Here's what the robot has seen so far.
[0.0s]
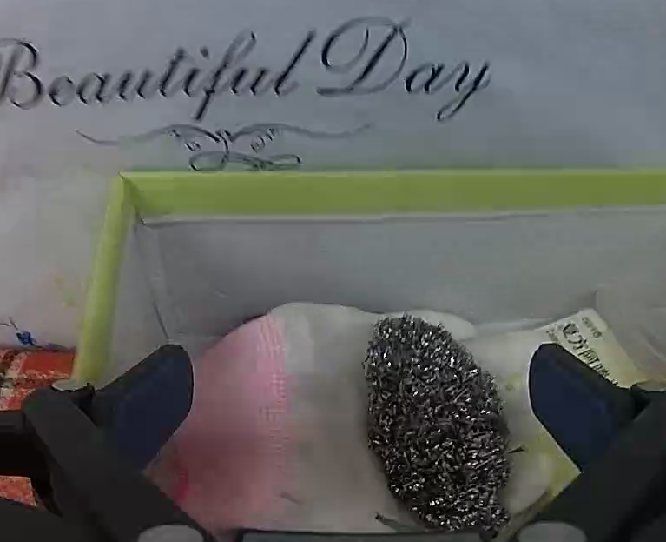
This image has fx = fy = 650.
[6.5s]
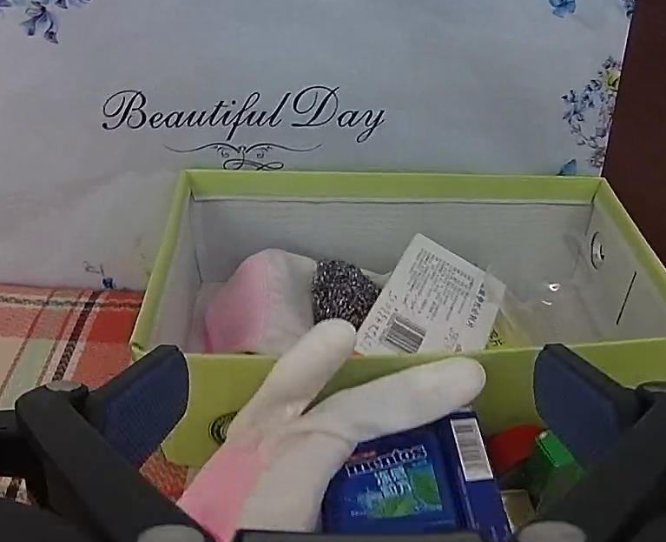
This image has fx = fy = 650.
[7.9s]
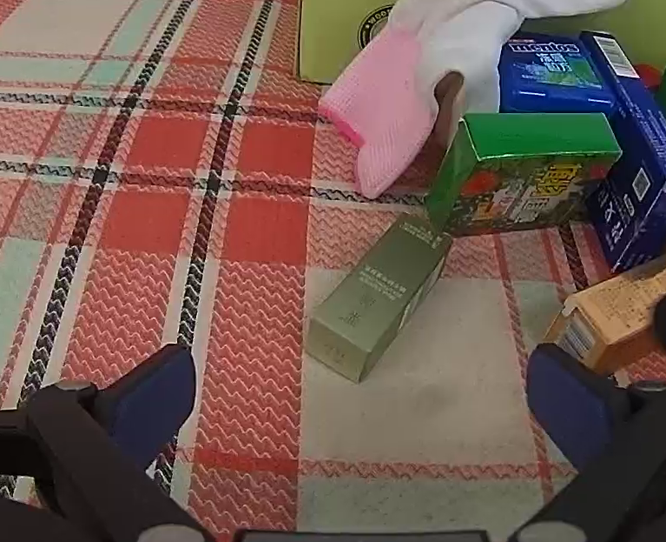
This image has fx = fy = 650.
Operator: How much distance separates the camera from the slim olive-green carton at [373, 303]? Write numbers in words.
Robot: twenty-one centimetres
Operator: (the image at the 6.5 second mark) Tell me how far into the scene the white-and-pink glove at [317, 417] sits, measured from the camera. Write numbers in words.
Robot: twenty-six centimetres
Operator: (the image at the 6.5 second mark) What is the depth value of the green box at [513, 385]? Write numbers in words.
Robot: twenty-nine centimetres
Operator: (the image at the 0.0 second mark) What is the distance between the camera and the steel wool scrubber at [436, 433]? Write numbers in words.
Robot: twenty-one centimetres
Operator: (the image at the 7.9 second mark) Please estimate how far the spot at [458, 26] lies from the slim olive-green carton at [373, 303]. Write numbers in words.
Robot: eleven centimetres
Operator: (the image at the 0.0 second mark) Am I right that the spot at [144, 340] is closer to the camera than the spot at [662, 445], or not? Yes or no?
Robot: no
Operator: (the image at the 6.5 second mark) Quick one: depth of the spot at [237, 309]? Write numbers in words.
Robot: thirty-seven centimetres
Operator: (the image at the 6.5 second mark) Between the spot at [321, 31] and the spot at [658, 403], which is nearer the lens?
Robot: the spot at [658, 403]
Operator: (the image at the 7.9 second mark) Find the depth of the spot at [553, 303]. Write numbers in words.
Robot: twenty-four centimetres
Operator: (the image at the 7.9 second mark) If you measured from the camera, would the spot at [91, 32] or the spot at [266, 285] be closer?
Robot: the spot at [266, 285]
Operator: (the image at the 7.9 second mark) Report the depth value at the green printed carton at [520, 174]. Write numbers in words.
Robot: twenty-two centimetres
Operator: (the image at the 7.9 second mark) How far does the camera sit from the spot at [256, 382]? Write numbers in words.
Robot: twenty-one centimetres
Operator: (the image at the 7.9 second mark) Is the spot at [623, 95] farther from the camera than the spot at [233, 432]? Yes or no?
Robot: yes
